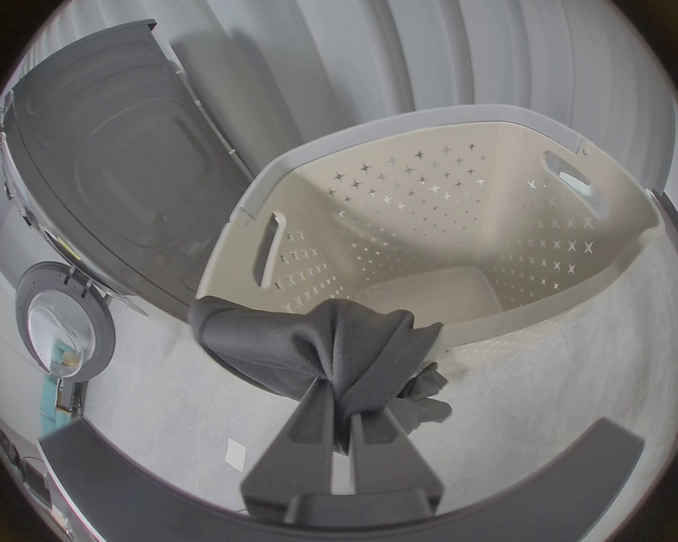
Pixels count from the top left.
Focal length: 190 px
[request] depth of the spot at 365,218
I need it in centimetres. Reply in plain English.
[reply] The camera sees the spot at 365,218 at a depth of 30.9 centimetres.
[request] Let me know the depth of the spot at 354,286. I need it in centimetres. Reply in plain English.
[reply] The spot at 354,286 sits 44.8 centimetres from the camera.
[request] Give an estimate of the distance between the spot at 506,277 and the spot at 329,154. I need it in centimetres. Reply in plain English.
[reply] From the spot at 506,277 to the spot at 329,154 it is 38.9 centimetres.
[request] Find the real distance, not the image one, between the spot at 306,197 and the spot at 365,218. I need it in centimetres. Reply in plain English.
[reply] The vector from the spot at 306,197 to the spot at 365,218 has a length of 10.3 centimetres.
